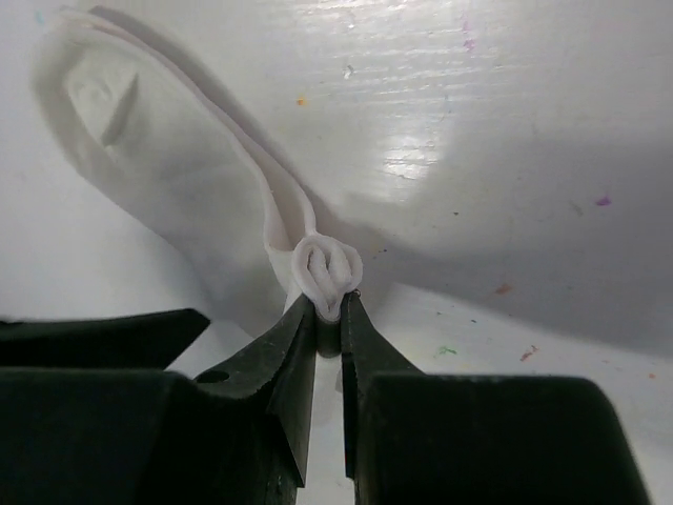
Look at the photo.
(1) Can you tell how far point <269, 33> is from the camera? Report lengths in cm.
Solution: ~13.4 centimeters.
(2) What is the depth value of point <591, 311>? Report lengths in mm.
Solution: ~126 millimeters.
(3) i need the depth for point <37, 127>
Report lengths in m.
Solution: ~0.236 meters.
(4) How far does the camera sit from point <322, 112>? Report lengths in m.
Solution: ~0.139 meters.
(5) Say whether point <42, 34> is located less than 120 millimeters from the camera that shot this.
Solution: No.
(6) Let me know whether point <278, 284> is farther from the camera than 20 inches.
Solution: No.
